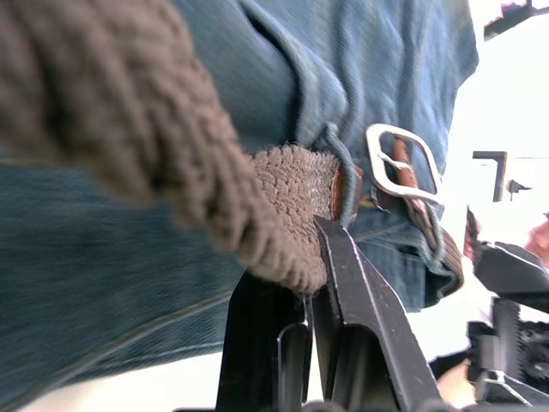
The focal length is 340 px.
The belt at 283,184 has a depth from the camera of 9 cm.
In camera coordinates, pixel 325,226 has a depth of 8 cm.
Pixel 65,382 lies at roughly 8 cm from the camera.
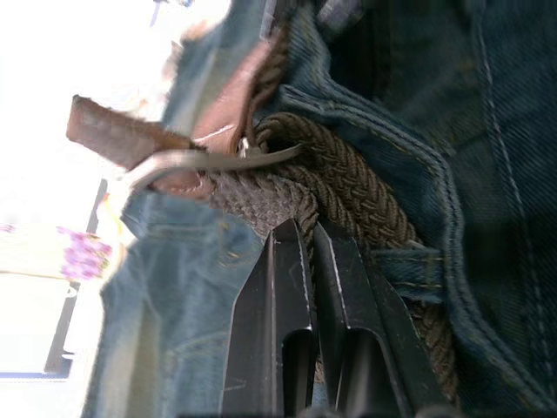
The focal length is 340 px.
The braided belt at 349,183 has a depth from the camera of 10 cm.
In camera coordinates, pixel 174,93 has a depth of 47 cm.
Pixel 323,192 lies at roughly 10 cm from the camera.
